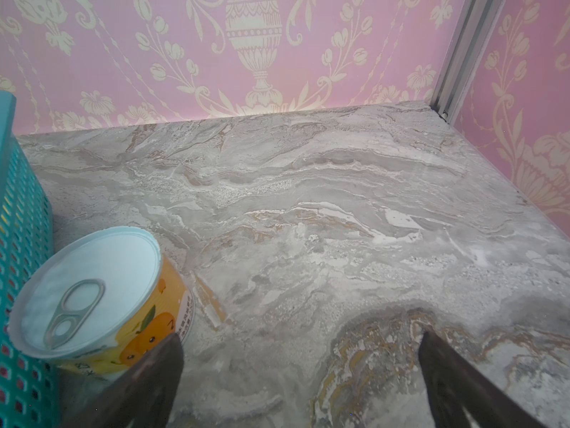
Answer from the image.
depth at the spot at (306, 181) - 29 cm
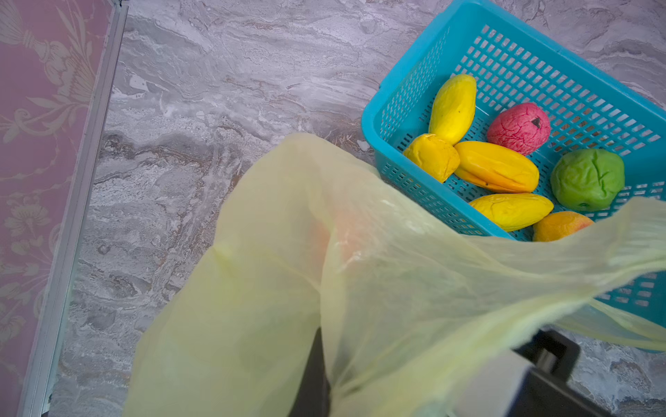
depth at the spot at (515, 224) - 30 cm
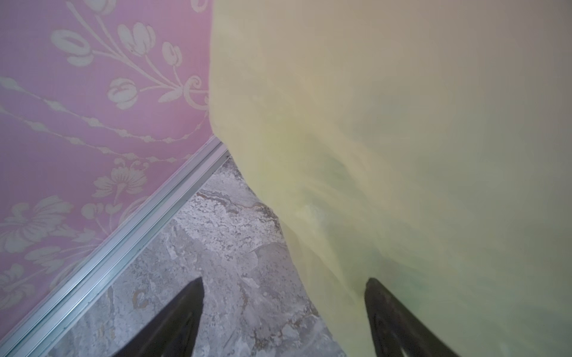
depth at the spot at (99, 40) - 17 cm
